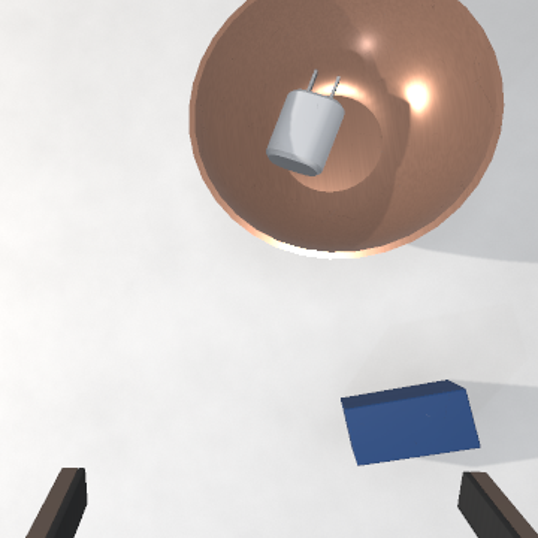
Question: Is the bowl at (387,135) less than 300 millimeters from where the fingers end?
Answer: Yep.

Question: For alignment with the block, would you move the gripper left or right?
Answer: right

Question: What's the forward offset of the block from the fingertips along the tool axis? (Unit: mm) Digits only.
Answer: 97

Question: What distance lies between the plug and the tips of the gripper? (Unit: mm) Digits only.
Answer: 177

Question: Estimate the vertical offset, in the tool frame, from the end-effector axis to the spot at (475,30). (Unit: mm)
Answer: 134 up

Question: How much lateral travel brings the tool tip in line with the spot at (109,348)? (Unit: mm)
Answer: 81 left

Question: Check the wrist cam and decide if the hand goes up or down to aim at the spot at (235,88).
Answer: up

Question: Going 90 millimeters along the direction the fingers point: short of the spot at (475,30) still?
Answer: Yep.

